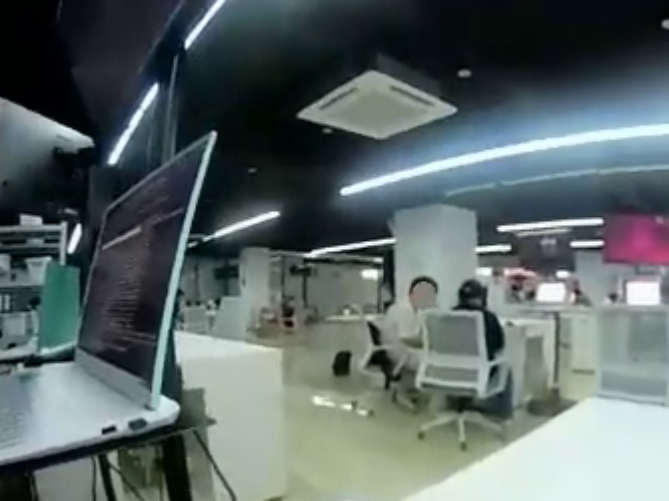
Q1. Seen from the camera, which is farther off, the laptop at (x=80, y=360) or the spot at (x=314, y=42)?
A1. The spot at (x=314, y=42)

Q2. What distance is there between the spot at (x=580, y=122) and the laptop at (x=80, y=360)? (Unit: m)
A2. 4.17 m

Q3. Depth reading at the spot at (x=564, y=64)? (Unit: m)
A3. 2.62 m

Q4. What is the range offset of the spot at (x=244, y=148) behind the spot at (x=122, y=70)? (Unit: m)
A4. 4.01 m

Q5. Which is the more faraway one, the spot at (x=580, y=122) or the spot at (x=518, y=2)?
A5. The spot at (x=580, y=122)

Q6. Can you tell how far the spot at (x=554, y=432) is from the camera? (Unit: m)
A6. 0.62 m

Q7. Taking depth into account, what's the distance between the spot at (x=314, y=42) and the spot at (x=244, y=148)? (Unit: m)
A7. 1.99 m

Q8. What is the Euclidean distance between the spot at (x=518, y=2) and the spot at (x=564, y=64)? (Unit: m)
A8. 0.80 m

